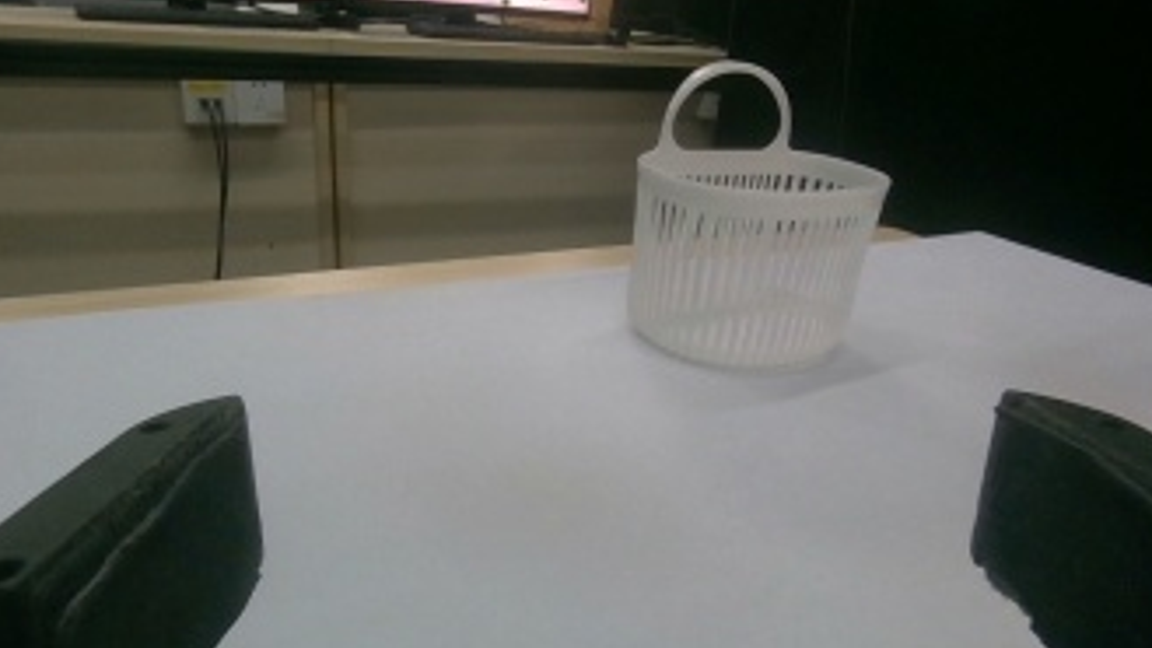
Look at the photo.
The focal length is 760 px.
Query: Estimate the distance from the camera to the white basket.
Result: 13.7 inches.
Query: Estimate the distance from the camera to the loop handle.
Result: 15.8 inches.
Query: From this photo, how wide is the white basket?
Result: 4.7 inches.
